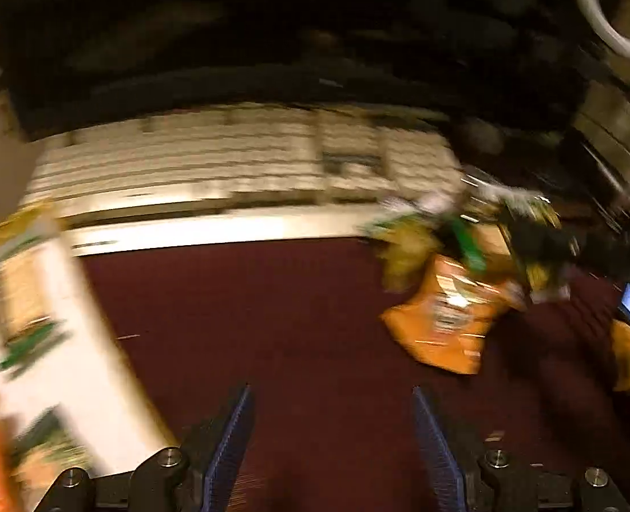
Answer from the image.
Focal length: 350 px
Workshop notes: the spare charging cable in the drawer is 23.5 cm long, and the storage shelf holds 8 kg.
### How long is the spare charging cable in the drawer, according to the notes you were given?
The spare charging cable is 23.5 cm long.

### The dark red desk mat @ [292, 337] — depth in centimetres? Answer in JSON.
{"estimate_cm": 21.2}

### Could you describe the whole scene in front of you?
I'm looking down at a dark red surface with a pale keyboard along the far side and a dark screen-like object behind it. An orange snack bag sits right of centre beside a jumble of other wrappers, and a white surface with more packets on it is on the left. My two gripper fingers show at the bottom, and the picture is somewhat blurred.

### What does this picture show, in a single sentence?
It shows a blurry view past two gripper fingers of a dark red surface with a pale keyboard, an orange snack bag and several other packets.

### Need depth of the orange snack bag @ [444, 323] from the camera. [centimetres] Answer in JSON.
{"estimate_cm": 21.1}

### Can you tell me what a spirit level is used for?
A spirit level is used to check whether a surface is perfectly horizontal or vertical.

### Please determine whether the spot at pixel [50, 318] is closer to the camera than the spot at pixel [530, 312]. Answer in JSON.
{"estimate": true}

